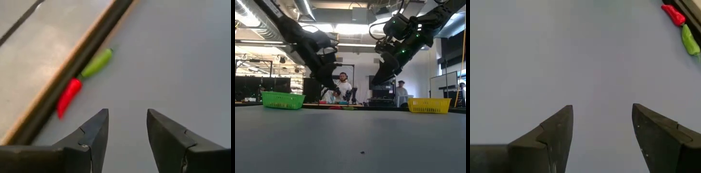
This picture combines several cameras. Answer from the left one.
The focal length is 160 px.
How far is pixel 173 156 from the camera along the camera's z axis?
67 millimetres

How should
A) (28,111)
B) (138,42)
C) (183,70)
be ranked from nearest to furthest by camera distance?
(28,111), (183,70), (138,42)

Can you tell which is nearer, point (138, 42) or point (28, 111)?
point (28, 111)

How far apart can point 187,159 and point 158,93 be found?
0.15 metres

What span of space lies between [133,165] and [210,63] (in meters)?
0.17

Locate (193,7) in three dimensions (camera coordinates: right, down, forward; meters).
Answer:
(0.128, -0.131, 0.257)

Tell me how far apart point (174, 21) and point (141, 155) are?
0.21 meters

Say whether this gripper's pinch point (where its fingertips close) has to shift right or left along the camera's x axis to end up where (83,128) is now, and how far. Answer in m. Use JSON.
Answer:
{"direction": "left", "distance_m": 0.025}

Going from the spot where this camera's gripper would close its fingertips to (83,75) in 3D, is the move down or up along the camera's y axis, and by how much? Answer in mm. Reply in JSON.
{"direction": "up", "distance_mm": 35}

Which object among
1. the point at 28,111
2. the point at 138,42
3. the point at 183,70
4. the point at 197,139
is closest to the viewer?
the point at 197,139

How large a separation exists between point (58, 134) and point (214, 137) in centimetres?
18.5

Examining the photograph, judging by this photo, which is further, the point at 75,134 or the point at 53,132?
the point at 53,132

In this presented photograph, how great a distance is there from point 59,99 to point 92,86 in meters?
0.05

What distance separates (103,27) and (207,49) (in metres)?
0.15

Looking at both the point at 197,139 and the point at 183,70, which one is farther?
the point at 183,70

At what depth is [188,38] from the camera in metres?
0.23

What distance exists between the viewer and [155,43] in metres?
0.23

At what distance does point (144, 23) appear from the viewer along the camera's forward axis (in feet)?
0.82

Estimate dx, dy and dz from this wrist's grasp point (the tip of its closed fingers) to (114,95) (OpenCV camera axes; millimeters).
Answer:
(-11, -8, 96)

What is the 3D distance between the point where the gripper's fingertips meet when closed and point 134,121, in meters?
0.09

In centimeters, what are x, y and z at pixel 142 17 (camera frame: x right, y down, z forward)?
(4.4, -11.4, 25.5)

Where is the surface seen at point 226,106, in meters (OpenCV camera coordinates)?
(0.137, 0.025, 0.191)

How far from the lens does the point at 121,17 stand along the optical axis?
255 mm

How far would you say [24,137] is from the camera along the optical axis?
18.0cm

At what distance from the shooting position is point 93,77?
21.8cm

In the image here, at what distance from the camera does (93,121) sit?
80 millimetres

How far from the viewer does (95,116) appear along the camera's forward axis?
0.288 feet
